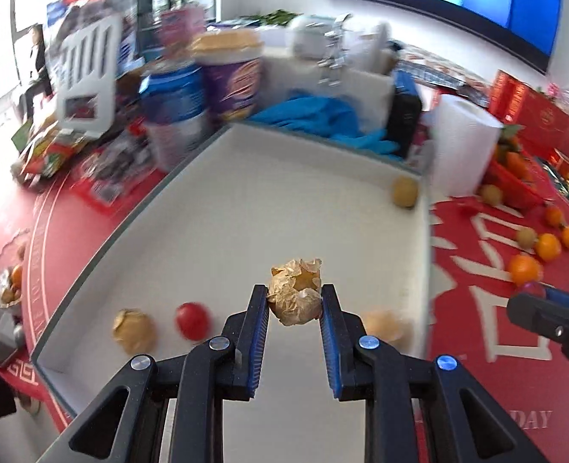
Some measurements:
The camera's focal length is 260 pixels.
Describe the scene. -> A black two-fingered gripper holds a small, papery, tan object above a large pale tray with a few small round items in it. The tray sits on a red patterned surface, with tubs, a blue cloth and a white roll behind it. More small orange and brownish round items lie to the right.
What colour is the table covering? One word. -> Red
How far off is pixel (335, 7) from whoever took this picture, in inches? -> roughly 50.3 in
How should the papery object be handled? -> Grip it lightly so its thin, crinkled outside isn't crushed or torn.
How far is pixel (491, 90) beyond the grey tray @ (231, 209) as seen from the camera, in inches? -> roughly 32.5 in
